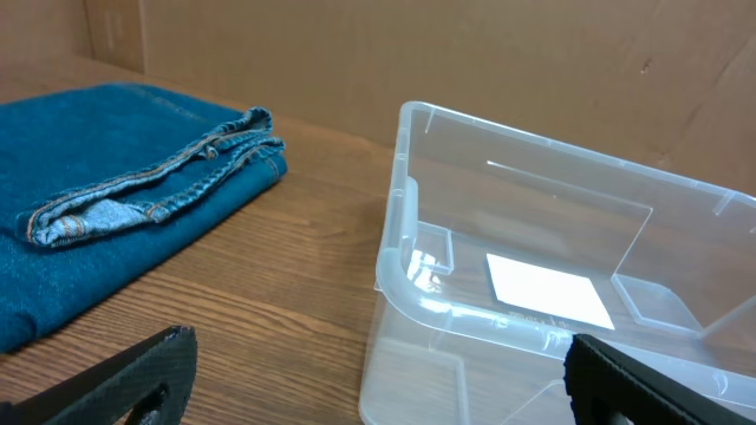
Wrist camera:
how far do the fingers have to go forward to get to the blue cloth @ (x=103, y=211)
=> 16.9 cm from the fingertips.
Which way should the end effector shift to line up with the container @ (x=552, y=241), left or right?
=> Should be right.
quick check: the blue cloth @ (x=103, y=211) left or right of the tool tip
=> left
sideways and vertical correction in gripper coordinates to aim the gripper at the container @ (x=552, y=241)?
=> It's 19.6 cm right and 14.8 cm down.
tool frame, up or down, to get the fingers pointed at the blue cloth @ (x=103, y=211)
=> Move down.
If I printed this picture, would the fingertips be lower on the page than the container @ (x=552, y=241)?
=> Yes.
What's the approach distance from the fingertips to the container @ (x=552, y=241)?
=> 30.7 cm in the pointing direction.
